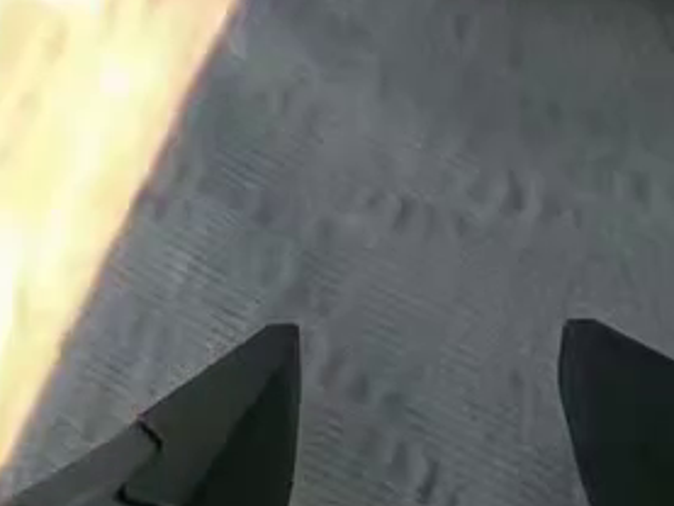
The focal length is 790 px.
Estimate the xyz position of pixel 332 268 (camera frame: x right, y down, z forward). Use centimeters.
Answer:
(-0.1, 0.3, 14.6)

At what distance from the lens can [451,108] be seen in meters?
0.147

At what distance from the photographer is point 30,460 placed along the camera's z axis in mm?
165

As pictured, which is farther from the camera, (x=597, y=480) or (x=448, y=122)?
(x=448, y=122)

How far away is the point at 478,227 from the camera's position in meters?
0.141

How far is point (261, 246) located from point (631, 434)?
0.274ft

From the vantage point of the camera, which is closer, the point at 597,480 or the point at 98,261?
the point at 597,480

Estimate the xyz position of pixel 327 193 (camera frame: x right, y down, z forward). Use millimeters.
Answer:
(-2, -11, 149)

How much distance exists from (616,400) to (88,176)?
0.126 m

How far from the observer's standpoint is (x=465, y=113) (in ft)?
0.478

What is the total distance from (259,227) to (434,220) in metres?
0.034

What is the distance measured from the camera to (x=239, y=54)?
0.160 metres

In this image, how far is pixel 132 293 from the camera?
0.529 feet

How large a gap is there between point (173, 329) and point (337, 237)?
0.037 metres

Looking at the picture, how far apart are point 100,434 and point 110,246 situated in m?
0.038

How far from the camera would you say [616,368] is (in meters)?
0.087

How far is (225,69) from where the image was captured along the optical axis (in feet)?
0.528

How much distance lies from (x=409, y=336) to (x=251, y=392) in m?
0.063

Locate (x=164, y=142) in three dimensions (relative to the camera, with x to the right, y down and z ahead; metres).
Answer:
(-0.037, -0.024, 0.170)

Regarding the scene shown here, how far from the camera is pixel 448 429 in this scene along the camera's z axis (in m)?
0.135
